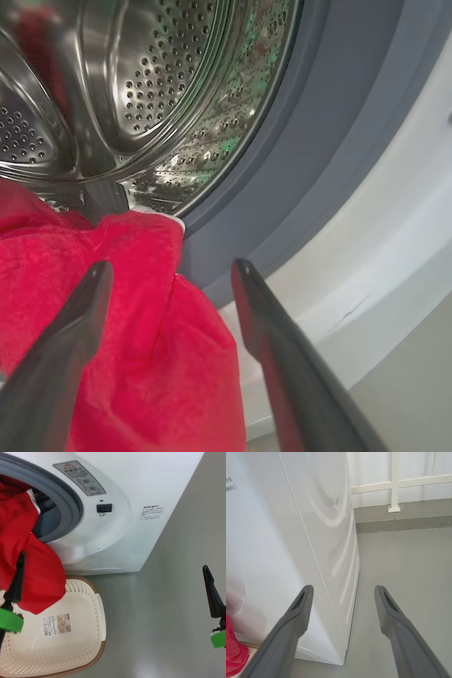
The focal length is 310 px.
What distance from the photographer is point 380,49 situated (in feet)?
0.42

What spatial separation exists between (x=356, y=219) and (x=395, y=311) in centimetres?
11.0

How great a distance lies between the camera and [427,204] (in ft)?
0.66

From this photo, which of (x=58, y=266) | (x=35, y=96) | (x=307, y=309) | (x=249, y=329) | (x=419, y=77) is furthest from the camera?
(x=35, y=96)

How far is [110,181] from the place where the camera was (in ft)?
1.46

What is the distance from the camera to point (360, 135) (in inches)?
5.74

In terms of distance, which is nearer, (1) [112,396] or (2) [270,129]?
(1) [112,396]

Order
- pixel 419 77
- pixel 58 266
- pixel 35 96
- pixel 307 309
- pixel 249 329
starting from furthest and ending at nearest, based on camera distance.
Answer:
pixel 35 96 > pixel 307 309 > pixel 58 266 > pixel 419 77 > pixel 249 329

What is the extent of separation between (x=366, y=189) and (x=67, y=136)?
41.3 cm

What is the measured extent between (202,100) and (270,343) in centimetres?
44.6

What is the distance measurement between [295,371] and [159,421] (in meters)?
0.11

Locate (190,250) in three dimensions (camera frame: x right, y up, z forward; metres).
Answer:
(-0.025, -0.018, 0.209)

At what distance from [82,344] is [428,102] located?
17.3 centimetres

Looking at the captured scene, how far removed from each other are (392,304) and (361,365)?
13.2 centimetres

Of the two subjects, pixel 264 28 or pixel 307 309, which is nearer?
pixel 307 309

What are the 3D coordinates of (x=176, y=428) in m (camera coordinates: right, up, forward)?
(-0.024, -0.100, 0.143)

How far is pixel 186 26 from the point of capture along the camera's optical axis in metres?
0.42

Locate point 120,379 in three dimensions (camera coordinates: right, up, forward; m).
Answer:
(-0.054, -0.081, 0.149)

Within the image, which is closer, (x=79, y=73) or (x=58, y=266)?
(x=58, y=266)

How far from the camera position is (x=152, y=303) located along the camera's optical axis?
0.16m

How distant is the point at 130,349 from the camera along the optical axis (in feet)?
0.50

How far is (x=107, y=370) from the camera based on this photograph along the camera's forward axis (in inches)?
5.58

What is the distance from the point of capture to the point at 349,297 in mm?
228
